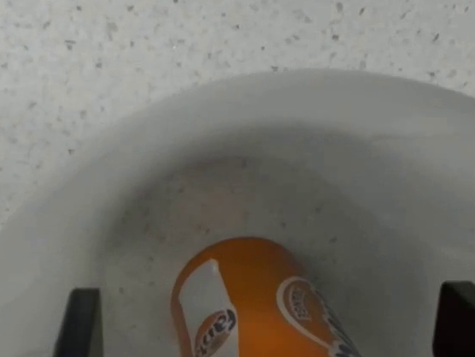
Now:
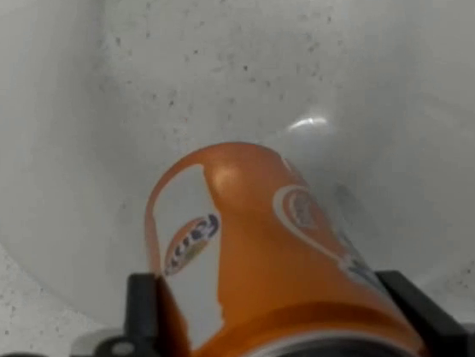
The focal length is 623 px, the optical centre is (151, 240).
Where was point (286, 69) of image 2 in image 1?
hidden
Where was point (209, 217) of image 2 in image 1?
moved
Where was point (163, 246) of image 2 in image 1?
moved
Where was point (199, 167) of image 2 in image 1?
moved
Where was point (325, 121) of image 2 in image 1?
hidden
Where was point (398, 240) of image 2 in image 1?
out of view
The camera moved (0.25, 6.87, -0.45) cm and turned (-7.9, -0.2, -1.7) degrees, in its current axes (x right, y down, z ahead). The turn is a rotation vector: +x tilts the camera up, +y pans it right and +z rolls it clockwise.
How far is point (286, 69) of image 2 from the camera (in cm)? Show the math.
Same point in image 1: hidden, so can't triangulate
Estimated depth: about 27.4 cm
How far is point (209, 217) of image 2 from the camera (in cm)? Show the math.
Same point in image 1: it moved, so can't triangulate
Estimated depth: about 16.3 cm
